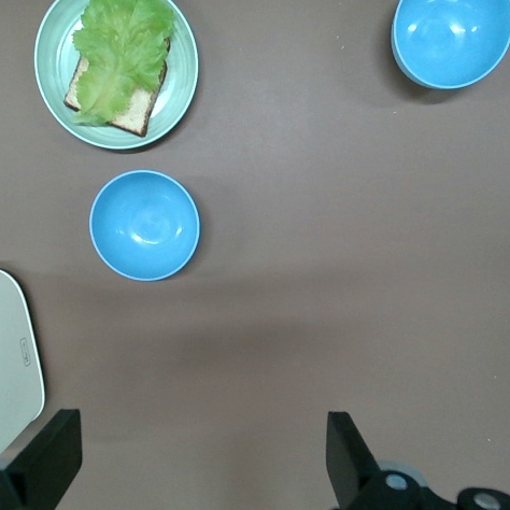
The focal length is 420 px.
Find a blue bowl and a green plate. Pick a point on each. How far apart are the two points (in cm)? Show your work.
Blue bowl: at (144, 215), depth ≈ 54.8 cm
Green plate: at (55, 58), depth ≈ 51.6 cm
Gap across the image ≈ 22.0 cm
Depth gap = 54.8 − 51.6 = 3.2 cm
Total distance = √(gap across the image² + depth gap²) = √(22.0² + 3.2²) = 22.2 cm
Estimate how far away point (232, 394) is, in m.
0.602
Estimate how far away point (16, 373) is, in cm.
52.3
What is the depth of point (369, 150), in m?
0.541
